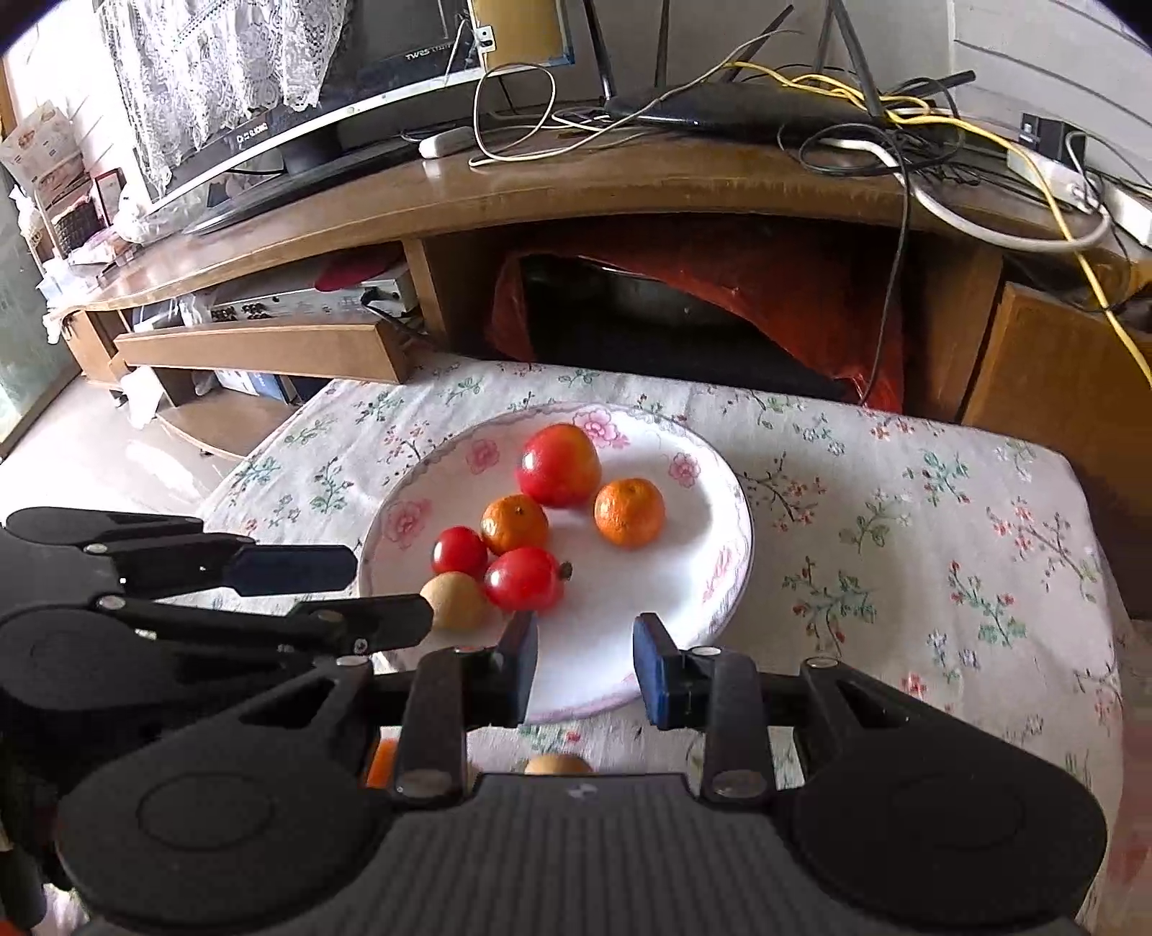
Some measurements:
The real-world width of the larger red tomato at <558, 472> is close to 0.041 metres.
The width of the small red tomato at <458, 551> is 0.026 metres.
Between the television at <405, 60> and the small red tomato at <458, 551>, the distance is 0.535 metres.
